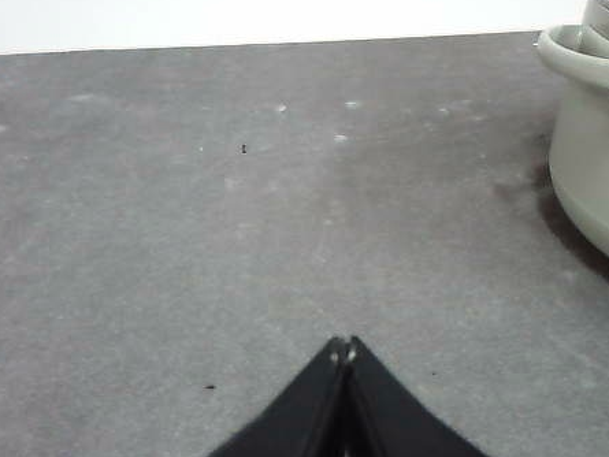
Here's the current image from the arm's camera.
pixel [177, 6] or pixel [481, 348] in front: pixel [481, 348]
pixel [390, 411] depth estimate: 95 mm
straight-line distance pixel [25, 290] to pixel [390, 411]: 303 mm
depth reading for pixel [405, 416]: 93 mm
pixel [25, 290]-pixel [259, 56] closer to camera: pixel [25, 290]
pixel [508, 170] distance from viewpoint: 434 mm
pixel [259, 56] ↔ pixel [405, 416] distance: 634 mm
pixel [177, 6]–pixel [481, 348] distance: 566 mm
